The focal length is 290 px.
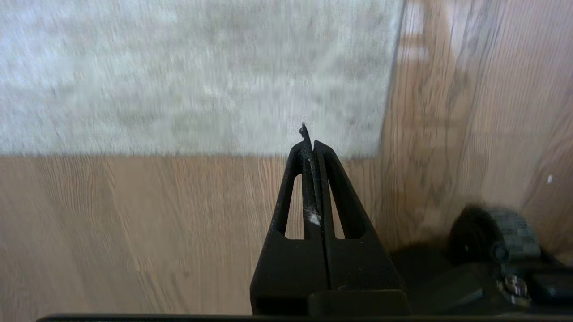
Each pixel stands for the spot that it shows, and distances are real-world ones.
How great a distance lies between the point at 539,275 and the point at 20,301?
3.452 ft

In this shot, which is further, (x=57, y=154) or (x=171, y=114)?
(x=57, y=154)

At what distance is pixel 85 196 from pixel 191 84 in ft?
1.086

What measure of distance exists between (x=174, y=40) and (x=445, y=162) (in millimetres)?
482

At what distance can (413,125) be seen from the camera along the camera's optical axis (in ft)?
1.561

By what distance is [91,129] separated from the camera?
492 millimetres

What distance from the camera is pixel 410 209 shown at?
547 mm

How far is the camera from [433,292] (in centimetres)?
37.4

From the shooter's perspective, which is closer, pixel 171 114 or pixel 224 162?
pixel 171 114

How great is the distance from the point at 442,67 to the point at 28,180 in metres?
0.766

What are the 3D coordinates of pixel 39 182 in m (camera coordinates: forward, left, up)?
(0.558, 0.479, -0.029)

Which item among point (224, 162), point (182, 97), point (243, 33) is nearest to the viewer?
point (243, 33)

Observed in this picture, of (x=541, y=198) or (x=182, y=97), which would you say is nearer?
(x=182, y=97)

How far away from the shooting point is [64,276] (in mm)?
670

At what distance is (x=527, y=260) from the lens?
414 mm

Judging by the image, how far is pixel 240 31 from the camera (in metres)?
0.413

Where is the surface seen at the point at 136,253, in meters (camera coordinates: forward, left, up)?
(0.624, 0.324, -0.187)

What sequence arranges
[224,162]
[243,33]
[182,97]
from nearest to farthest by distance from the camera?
[243,33]
[182,97]
[224,162]

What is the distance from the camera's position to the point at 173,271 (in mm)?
641

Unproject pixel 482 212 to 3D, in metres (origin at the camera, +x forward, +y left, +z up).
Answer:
(0.476, -0.325, -0.076)

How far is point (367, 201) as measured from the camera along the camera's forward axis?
0.540 meters

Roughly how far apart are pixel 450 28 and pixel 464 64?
0.193 feet

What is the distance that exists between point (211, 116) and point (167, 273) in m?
0.390
